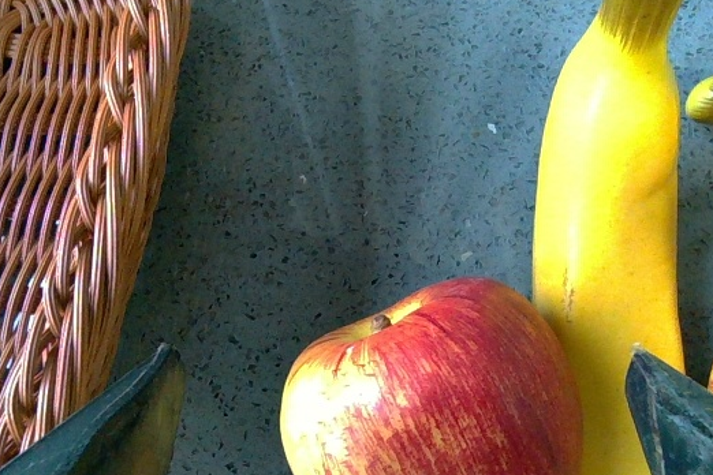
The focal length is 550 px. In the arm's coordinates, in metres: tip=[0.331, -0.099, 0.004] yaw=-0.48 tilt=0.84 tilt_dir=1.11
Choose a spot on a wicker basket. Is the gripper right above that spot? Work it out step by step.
Wicker basket: pixel (52, 22)
Going straight down, the gripper lands at: (393, 373)
Gap right in the picture ~ -0.128 m
Gap up in the picture ~ 0.138 m
Picture right, in the arm's axes = (cos(yaw), sin(yaw)) = (cos(-0.48), sin(-0.48)) = (0.887, -0.462)
Picture up, in the arm's axes = (-sin(yaw), cos(yaw)) = (0.462, 0.887)
Move = gap right * picture right + gap up * picture up = -0.128 * (0.887, -0.462) + 0.138 * (0.462, 0.887) = (-0.050, 0.182) m
Goal = tip + move = (0.331, -0.099) + (-0.050, 0.182) = (0.281, 0.083) m
Length of the move = sqrt((-0.050)**2 + 0.182**2) = 0.189 m
Lined up (within 0.02 m)? 0.189 >= 0.02, so no
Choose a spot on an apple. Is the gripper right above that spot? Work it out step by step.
Apple: pixel (430, 414)
Going straight down, the gripper lands at: (393, 373)
Gap right in the picture ~ 0.008 m
Gap up in the picture ~ -0.008 m
Picture right, in the arm's axes = (cos(yaw), sin(yaw)) = (cos(-0.48), sin(-0.48)) = (0.887, -0.462)
Picture up, in the arm's axes = (-sin(yaw), cos(yaw)) = (0.462, 0.887)
Move = gap right * picture right + gap up * picture up = 0.008 * (0.887, -0.462) + (-0.008) * (0.462, 0.887) = (0.003, -0.011) m
Goal = tip + move = (0.331, -0.099) + (0.003, -0.011) = (0.334, -0.110) m
Length of the move = sqrt(0.003**2 + (-0.011)**2) = 0.011 m
Lined up (within 0.02 m)? 0.011 < 0.02, so yes
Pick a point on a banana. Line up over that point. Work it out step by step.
Banana: pixel (607, 186)
Going straight down, the gripper lands at: (393, 373)
Gap right in the picture ~ 0.059 m
Gap up in the picture ~ 0.052 m
Picture right, in the arm's axes = (cos(yaw), sin(yaw)) = (cos(-0.48), sin(-0.48)) = (0.887, -0.462)
Picture up, in the arm's axes = (-sin(yaw), cos(yaw)) = (0.462, 0.887)
Move = gap right * picture right + gap up * picture up = 0.059 * (0.887, -0.462) + 0.052 * (0.462, 0.887) = (0.076, 0.019) m
Goal = tip + move = (0.331, -0.099) + (0.076, 0.019) = (0.407, -0.080) m
Length of the move = sqrt(0.076**2 + 0.019**2) = 0.078 m
Lined up before the move (within 0.02 m)? 0.078 >= 0.02, so no
